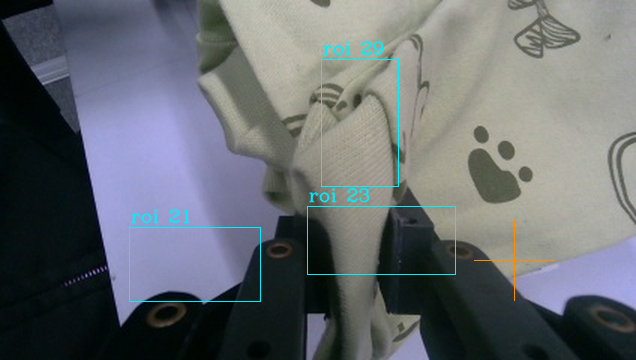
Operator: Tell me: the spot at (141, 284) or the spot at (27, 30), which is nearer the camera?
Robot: The spot at (141, 284).
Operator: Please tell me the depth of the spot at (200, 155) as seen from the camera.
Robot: 0.227 m.
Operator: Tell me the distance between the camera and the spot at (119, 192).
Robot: 0.217 m.
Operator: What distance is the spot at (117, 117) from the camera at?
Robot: 0.241 m.
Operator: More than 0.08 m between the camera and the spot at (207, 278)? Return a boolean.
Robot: True
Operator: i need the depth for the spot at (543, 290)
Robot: 0.188 m.
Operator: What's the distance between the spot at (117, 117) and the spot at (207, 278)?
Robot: 0.141 m.
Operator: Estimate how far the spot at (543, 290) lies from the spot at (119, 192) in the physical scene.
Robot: 0.272 m.
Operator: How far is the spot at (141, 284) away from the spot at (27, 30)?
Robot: 1.483 m.
